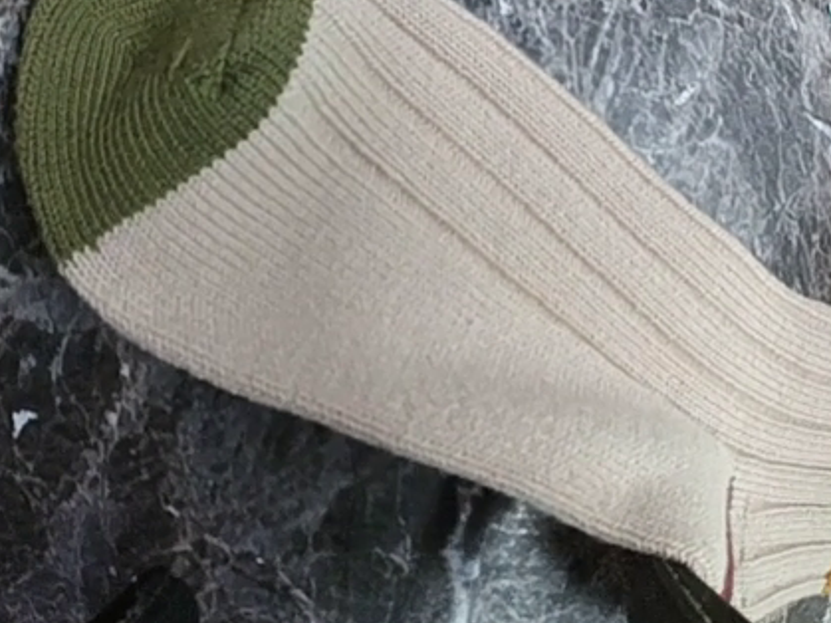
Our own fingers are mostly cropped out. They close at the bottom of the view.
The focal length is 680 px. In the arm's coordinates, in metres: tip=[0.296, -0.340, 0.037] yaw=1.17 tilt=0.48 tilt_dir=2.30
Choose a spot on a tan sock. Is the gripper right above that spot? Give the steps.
Tan sock: at (304, 179)
Where the gripper would land: (389, 546)
Gap right in the image: about -0.014 m
Gap up in the image: about 0.063 m
Image right, in the arm's axes = (cos(yaw), sin(yaw)) = (cos(1.17), sin(1.17)) = (0.390, 0.921)
Image up, in the arm's axes = (-sin(yaw), cos(yaw)) = (-0.921, 0.390)
Move = gap right * image right + gap up * image up = -0.014 * (0.390, 0.921) + 0.063 * (-0.921, 0.390) = (-0.063, 0.012) m
Target = tip + move = (0.296, -0.340) + (-0.063, 0.012) = (0.233, -0.328) m
Length of the move = sqrt((-0.063)^2 + 0.012^2) = 0.064 m
Lined up (within 0.02 m)? 0.064 >= 0.02, so no
